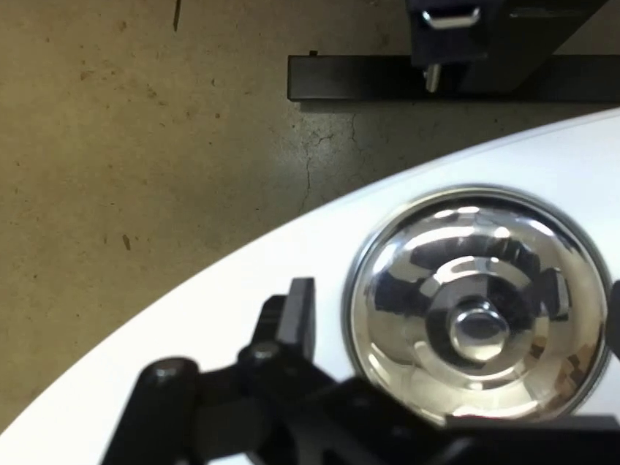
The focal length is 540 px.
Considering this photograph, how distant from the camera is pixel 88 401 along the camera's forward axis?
217 millimetres

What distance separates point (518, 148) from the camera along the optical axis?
175 millimetres

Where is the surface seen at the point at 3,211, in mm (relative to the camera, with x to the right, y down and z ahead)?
(-574, -39, 1071)

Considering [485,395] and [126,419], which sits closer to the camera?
[126,419]

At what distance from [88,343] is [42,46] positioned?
557mm

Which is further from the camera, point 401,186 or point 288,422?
point 401,186

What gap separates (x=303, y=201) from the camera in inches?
38.04

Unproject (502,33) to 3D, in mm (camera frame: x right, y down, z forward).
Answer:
(190, -196, 515)

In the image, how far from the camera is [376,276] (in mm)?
186

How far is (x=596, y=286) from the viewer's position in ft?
0.551

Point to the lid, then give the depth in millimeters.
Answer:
[476,266], 175 millimeters

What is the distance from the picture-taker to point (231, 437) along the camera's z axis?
4.49 inches

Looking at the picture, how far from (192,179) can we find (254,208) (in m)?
0.123

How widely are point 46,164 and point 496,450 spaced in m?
1.102

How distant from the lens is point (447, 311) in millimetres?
177

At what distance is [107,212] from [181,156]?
177 mm

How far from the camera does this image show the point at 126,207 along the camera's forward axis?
1020mm

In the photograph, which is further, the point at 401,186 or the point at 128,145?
the point at 128,145
